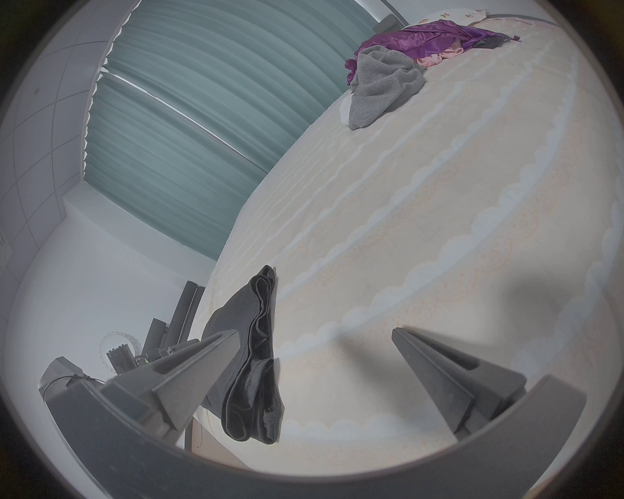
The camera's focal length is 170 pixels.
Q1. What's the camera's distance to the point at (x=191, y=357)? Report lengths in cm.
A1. about 5.4 centimeters

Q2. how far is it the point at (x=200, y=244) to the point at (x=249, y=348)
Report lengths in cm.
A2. about 247.3 centimeters

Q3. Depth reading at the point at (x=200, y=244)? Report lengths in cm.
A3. about 212.0 centimeters

